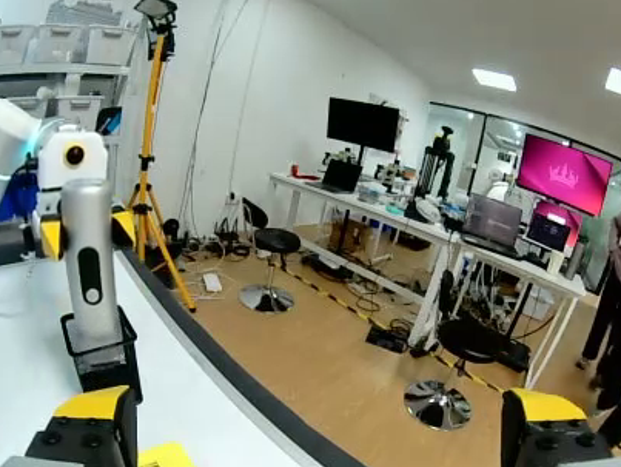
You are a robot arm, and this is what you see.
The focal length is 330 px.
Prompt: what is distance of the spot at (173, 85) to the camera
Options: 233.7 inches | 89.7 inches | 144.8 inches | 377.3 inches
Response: 89.7 inches

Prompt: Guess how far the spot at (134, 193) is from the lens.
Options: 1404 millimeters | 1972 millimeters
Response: 1972 millimeters

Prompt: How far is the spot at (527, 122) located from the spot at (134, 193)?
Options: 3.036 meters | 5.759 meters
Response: 5.759 meters

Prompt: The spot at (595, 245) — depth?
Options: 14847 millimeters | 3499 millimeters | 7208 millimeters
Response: 3499 millimeters

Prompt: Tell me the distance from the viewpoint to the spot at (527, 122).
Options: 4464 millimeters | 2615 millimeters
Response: 4464 millimeters

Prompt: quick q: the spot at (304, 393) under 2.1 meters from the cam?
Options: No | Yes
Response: Yes

